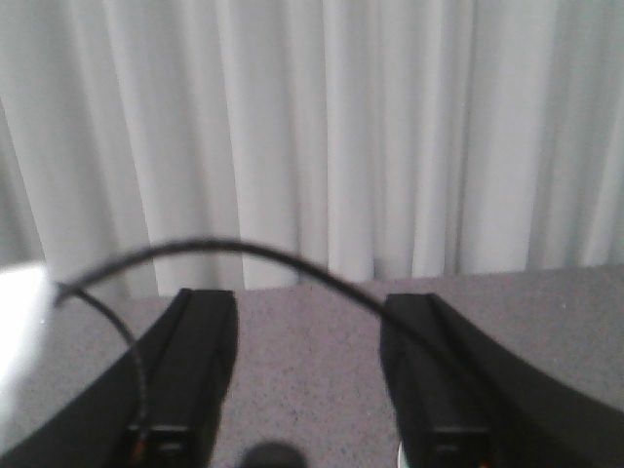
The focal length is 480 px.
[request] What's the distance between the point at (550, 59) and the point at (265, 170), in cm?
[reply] They're about 39.5 centimeters apart.
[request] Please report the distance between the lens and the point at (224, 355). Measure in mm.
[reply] Looks like 95 millimeters.
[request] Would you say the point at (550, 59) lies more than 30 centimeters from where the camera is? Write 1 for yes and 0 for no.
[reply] 1
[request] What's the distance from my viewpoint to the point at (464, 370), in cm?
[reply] Depth: 8.4 centimeters.
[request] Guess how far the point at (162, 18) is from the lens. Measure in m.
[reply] Roughly 0.588 meters.
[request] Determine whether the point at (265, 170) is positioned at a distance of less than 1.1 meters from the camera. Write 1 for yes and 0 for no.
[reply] 1
